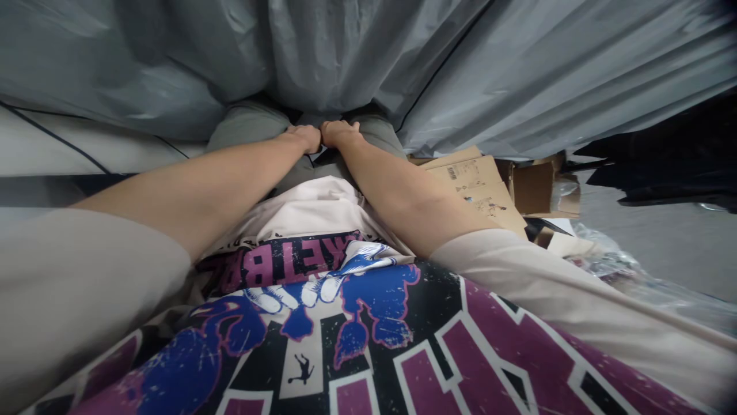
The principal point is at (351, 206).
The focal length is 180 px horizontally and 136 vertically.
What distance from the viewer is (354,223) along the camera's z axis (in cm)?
22.8

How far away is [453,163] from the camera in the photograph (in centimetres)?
69.2

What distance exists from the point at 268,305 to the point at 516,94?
2.212ft

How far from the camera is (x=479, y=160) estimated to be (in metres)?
0.718

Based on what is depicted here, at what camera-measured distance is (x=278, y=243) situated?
0.578 ft

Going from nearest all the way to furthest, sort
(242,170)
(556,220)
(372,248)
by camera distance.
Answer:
(372,248) → (242,170) → (556,220)

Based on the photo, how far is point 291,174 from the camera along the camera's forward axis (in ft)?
0.972

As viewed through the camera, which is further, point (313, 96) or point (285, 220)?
point (313, 96)

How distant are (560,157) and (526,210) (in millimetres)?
474

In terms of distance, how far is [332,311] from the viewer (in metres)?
0.124

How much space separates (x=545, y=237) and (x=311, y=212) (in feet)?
4.376

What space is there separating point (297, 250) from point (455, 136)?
0.644 meters

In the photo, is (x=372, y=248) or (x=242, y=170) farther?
(x=242, y=170)

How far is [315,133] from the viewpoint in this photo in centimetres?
40.3

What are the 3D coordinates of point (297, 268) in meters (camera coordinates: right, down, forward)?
(-0.053, 0.080, 0.177)

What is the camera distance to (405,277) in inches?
4.98

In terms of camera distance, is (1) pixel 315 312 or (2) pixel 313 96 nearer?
(1) pixel 315 312

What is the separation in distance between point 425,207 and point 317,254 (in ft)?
0.426

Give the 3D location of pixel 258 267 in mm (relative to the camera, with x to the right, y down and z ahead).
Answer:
(-85, 73, 165)

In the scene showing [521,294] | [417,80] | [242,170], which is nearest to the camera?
[521,294]

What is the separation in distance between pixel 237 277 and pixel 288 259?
0.147ft

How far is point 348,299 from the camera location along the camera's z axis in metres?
0.124

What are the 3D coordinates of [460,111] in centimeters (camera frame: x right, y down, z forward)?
(26.1, -30.4, 43.9)
